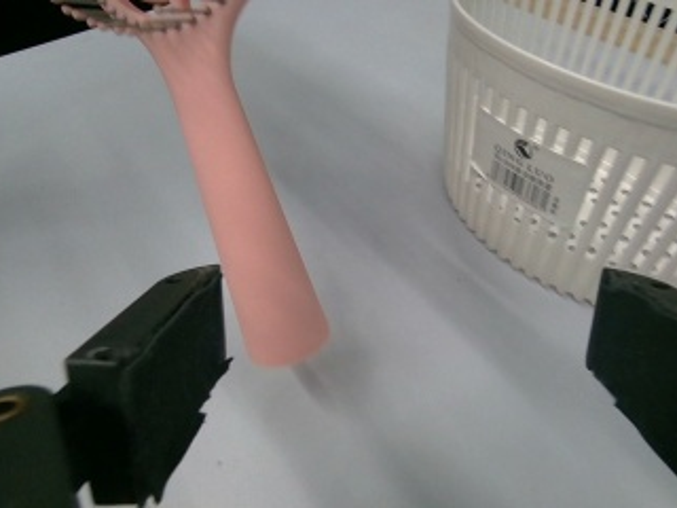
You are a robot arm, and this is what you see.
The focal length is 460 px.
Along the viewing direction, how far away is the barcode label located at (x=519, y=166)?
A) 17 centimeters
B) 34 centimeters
A)
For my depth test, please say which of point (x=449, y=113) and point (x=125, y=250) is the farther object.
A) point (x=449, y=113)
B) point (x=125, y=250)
B)
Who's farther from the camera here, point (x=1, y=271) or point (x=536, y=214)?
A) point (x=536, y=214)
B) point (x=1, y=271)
B)
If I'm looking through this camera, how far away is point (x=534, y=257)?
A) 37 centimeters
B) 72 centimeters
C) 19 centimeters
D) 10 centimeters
C)
